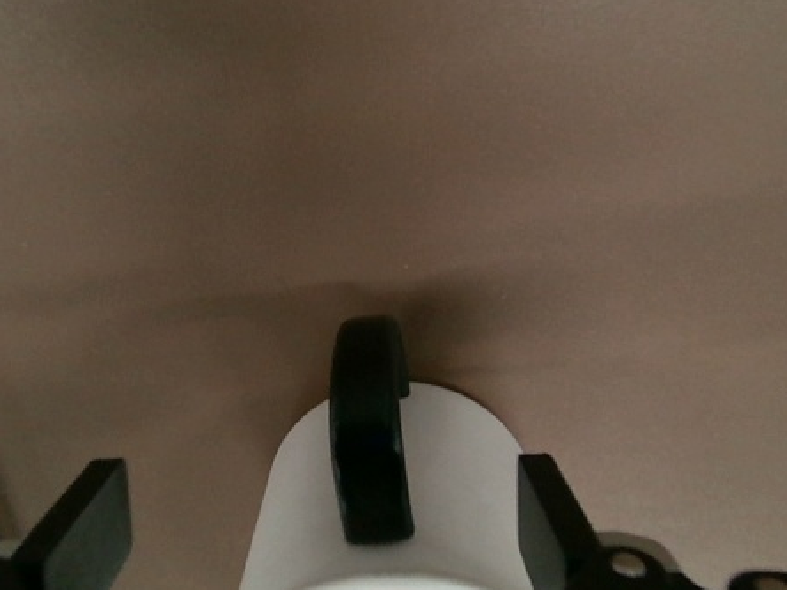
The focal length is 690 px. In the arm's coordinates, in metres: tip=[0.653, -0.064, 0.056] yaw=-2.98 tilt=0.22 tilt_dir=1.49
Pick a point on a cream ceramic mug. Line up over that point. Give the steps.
Cream ceramic mug: at (381, 525)
Where the gripper would land: (324, 468)
Error right in the image ≈ 0.014 m
Error up in the image ≈ -0.002 m
Image right, in the arm's axes = (cos(yaw), sin(yaw)) = (cos(-2.98), sin(-2.98)) = (-0.987, -0.161)
Image up, in the arm's axes = (-sin(yaw), cos(yaw)) = (0.161, -0.987)
Move = error right * image right + error up * image up = 0.014 * (-0.987, -0.161) + (-0.002) * (0.161, -0.987) = (-0.014, 0.000) m
New position = tip + move = (0.653, -0.064) + (-0.014, 0.000) = (0.639, -0.064) m
Length of the move = sqrt((-0.014)^2 + 0.000^2) = 0.014 m
Lined up to begin with (within 0.02 m)? 0.014 < 0.02, so yes
